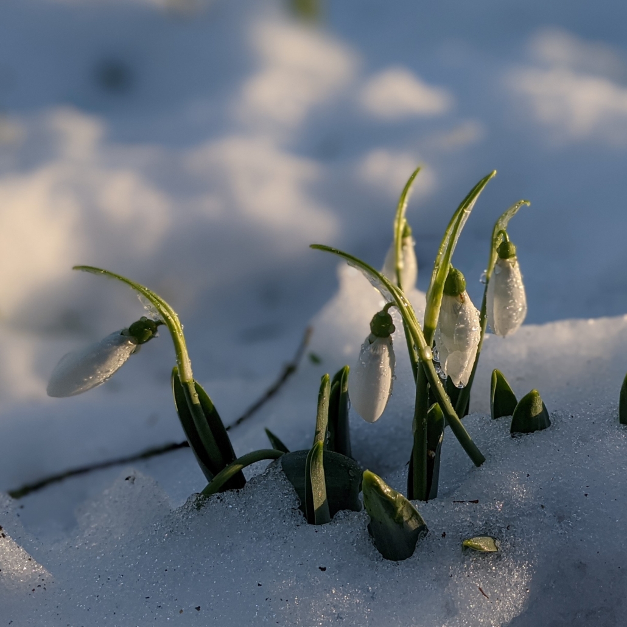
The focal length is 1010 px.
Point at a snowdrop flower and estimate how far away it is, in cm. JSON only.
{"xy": [458, 330], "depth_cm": 19.3}
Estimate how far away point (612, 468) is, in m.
0.21
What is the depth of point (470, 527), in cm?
20.8
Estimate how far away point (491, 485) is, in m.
0.21
